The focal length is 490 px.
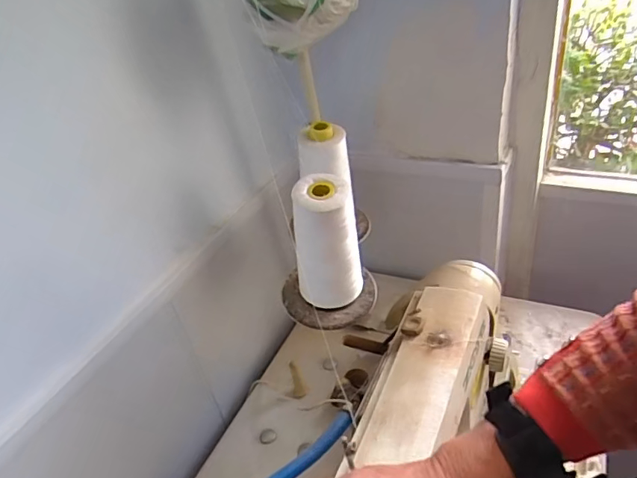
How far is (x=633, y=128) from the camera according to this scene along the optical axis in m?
1.651

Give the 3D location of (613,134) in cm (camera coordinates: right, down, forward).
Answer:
(102.9, -36.3, 167.9)

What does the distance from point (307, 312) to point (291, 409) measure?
0.748 ft

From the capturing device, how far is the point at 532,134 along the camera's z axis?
0.827 m

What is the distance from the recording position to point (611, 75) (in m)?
1.722

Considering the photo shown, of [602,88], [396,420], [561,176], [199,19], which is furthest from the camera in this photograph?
[602,88]

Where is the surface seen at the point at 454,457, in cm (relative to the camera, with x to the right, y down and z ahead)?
(10.0, 16.1, 35.6)

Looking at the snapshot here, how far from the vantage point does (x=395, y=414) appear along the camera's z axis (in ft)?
1.590

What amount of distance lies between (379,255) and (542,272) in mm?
318

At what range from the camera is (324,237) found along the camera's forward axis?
0.509m

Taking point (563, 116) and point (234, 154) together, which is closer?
point (234, 154)

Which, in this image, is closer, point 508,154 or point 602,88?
point 508,154

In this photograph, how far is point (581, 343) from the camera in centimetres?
35.6

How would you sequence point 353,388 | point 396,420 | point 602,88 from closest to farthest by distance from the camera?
point 396,420, point 353,388, point 602,88

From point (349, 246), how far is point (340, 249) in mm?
27

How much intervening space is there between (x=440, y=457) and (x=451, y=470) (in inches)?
0.67

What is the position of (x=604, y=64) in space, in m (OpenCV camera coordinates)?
(1.019, -0.621, 1.716)

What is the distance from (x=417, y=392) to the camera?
50.2 centimetres

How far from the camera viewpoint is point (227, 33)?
0.696 meters

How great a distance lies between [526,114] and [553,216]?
0.643ft

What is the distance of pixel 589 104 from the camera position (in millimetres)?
1729

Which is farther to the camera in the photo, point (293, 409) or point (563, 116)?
point (563, 116)

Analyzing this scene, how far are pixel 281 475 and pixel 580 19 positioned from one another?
6.053ft
